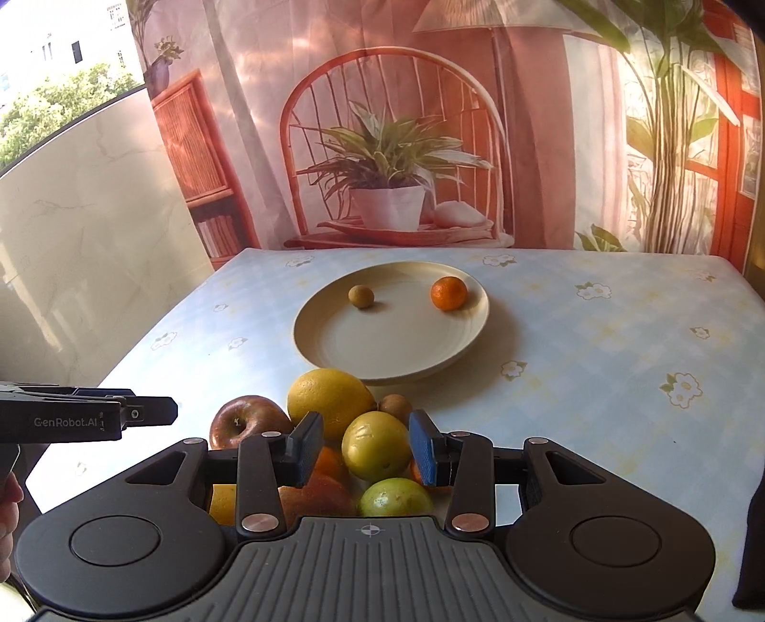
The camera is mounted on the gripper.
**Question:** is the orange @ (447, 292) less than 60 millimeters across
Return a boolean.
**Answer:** True

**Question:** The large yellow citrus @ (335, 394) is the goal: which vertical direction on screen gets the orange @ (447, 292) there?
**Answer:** down

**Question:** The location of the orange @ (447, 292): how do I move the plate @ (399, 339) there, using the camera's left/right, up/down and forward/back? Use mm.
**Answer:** right 49, then up 48, then back 4

